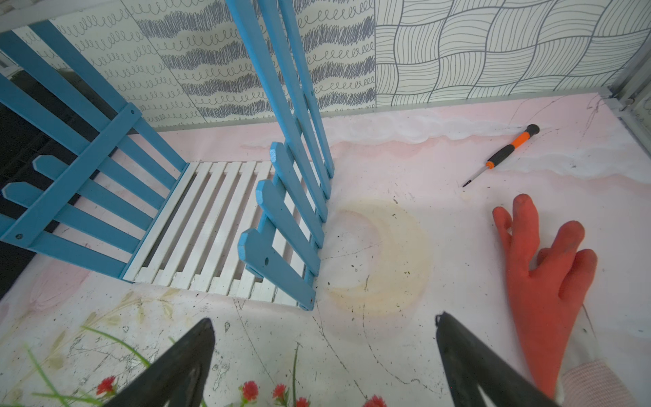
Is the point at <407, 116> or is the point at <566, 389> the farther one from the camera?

the point at <407, 116>

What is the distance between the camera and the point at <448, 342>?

8.7 cm

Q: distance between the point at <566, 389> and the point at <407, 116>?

36.4 cm

